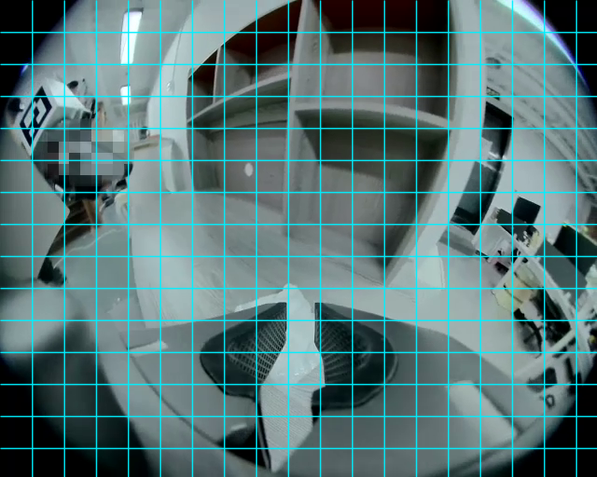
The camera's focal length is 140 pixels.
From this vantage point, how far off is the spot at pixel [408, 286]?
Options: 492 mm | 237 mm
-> 237 mm
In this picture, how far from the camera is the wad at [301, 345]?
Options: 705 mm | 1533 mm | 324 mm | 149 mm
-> 149 mm
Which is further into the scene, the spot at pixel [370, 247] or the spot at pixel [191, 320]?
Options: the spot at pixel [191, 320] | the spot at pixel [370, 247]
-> the spot at pixel [370, 247]
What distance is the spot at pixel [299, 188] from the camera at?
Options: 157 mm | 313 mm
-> 313 mm
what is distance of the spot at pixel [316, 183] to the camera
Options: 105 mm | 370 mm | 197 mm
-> 370 mm
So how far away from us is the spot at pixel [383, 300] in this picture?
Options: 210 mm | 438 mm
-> 210 mm
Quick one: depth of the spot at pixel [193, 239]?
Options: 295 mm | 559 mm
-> 295 mm
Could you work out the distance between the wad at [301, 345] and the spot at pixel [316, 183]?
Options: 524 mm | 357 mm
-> 357 mm
